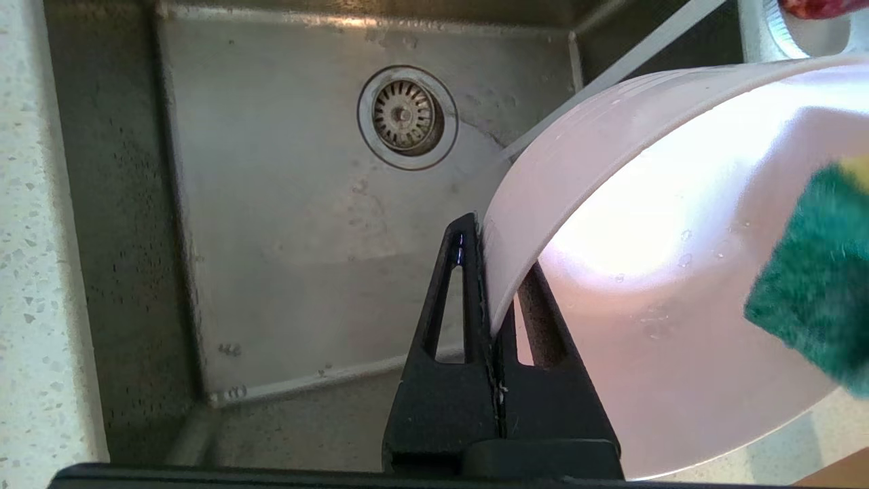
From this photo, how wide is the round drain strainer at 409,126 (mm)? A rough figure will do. 117 mm
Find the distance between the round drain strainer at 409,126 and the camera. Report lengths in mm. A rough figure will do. 506 mm
